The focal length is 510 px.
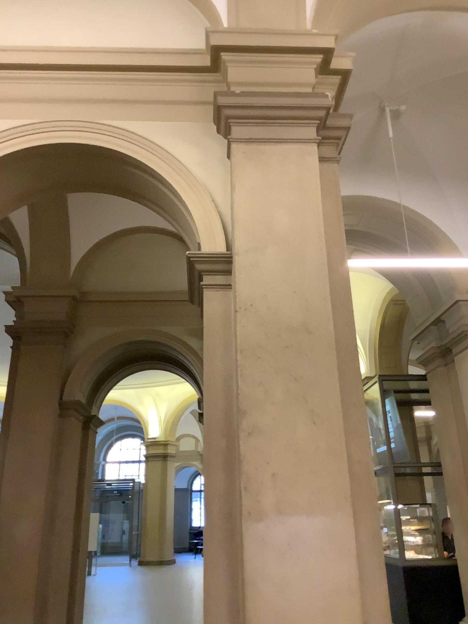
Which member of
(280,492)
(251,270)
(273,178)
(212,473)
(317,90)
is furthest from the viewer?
(317,90)

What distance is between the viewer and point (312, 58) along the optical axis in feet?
11.4

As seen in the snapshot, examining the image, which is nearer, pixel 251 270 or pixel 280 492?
pixel 280 492

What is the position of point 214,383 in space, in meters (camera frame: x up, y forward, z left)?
(-0.42, 2.80, 0.10)

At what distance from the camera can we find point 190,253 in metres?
3.18

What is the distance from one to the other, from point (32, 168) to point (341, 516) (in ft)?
9.59

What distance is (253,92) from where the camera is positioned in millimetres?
3357

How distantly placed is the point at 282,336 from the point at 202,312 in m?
0.54

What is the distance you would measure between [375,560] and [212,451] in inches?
38.8

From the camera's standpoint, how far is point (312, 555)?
2361mm

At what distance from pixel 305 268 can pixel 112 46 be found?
2.18 metres

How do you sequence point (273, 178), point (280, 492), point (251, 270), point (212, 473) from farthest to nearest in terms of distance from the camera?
point (273, 178) → point (251, 270) → point (212, 473) → point (280, 492)

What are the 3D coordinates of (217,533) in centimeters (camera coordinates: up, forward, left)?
(-114, 256, 8)

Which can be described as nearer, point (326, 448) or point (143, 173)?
point (326, 448)

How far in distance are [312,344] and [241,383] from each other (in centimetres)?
44

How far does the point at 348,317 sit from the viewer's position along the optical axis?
3.06 m

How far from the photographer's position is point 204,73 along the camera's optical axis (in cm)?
360

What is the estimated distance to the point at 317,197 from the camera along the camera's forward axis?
10.3ft

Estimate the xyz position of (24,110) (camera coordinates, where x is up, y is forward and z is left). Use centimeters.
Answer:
(134, 351, 143)

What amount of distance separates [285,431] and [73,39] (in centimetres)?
316

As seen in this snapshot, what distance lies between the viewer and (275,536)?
94.6 inches

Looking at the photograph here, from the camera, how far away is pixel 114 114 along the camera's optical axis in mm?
3553
